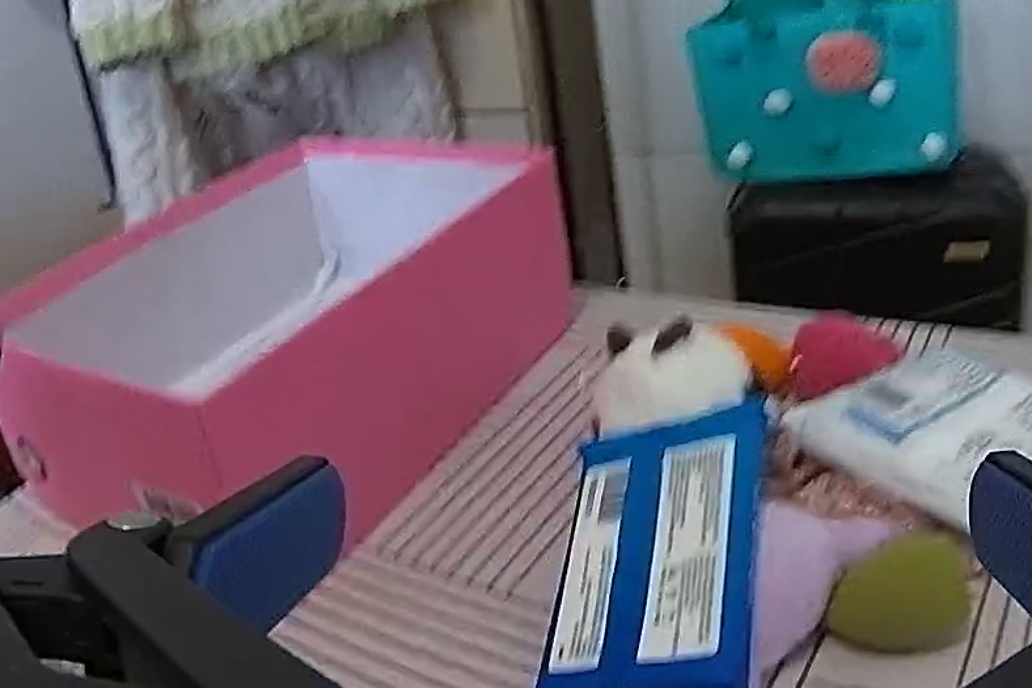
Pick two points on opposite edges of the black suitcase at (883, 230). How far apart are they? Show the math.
Actual span ~ 34.1 cm
Endpoints: (730, 219), (1025, 241)
Span in the image = sqrt((1025 - 730)**2 + (241 - 219)**2) = 296 px
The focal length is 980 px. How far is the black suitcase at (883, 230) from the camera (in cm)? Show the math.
Depth = focal length * actual span / span in the image = 980 * 34.1 / 296 = 112.9 cm
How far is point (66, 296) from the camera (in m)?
0.482
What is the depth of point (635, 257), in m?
1.448
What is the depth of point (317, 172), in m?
0.642
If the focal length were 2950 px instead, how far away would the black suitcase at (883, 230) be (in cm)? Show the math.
Depth = focal length * actual span / span in the image = 2950 * 34.1 / 296 = 339.8 cm
